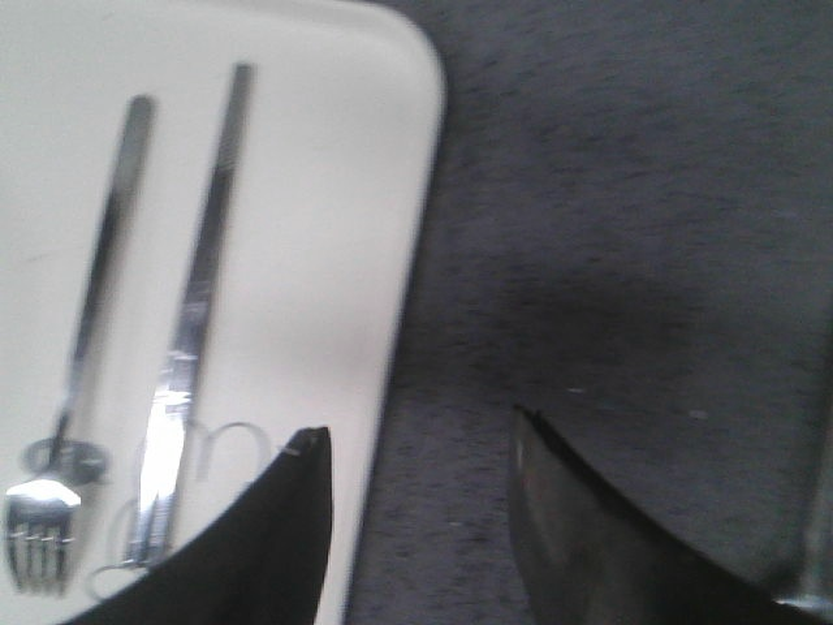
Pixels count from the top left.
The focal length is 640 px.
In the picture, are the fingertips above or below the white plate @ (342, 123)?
below
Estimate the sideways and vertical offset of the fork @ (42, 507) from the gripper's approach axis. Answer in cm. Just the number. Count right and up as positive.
[-14.1, -8.6]
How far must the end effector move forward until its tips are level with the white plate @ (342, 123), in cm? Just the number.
15.9
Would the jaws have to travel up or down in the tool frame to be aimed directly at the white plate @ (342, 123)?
up
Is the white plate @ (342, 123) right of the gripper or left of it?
left
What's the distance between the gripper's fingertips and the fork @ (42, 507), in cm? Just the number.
19.2
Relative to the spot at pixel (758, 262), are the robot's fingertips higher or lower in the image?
lower
